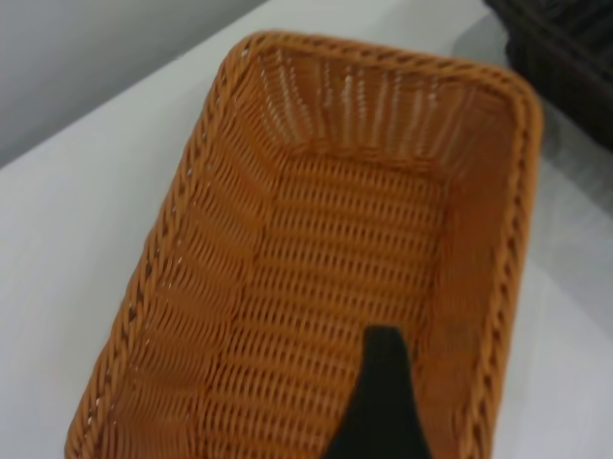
Input: Please tell me the depth of the point at [481, 207] as seen from the camera. (in cm) Reply in plain English.
Output: In this image, the depth of the point at [481, 207] is roughly 35.5 centimeters.
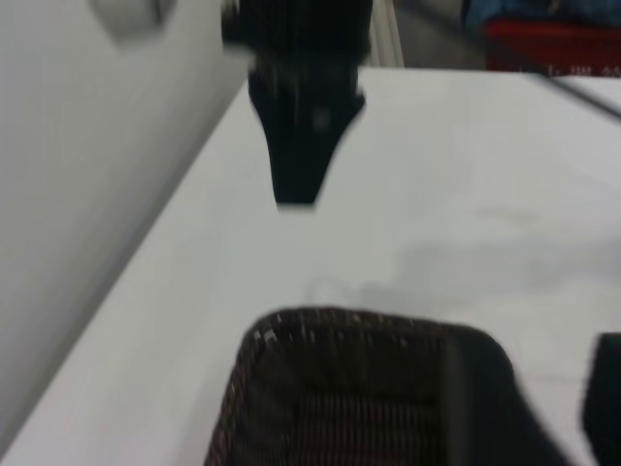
Input: Please tell me the depth of the grey wall near [87, 195] as seen from the camera. (in cm) Reply in plain English.
Output: In this image, the depth of the grey wall near [87, 195] is roughly 73.2 centimeters.
